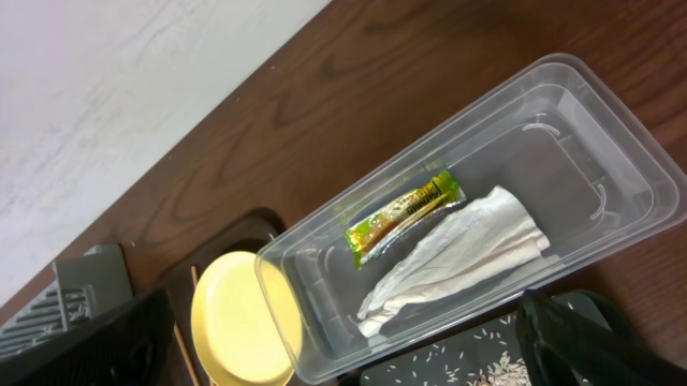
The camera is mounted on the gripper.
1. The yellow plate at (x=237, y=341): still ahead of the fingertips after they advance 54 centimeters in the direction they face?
no
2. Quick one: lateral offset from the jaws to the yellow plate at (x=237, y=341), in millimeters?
left by 142
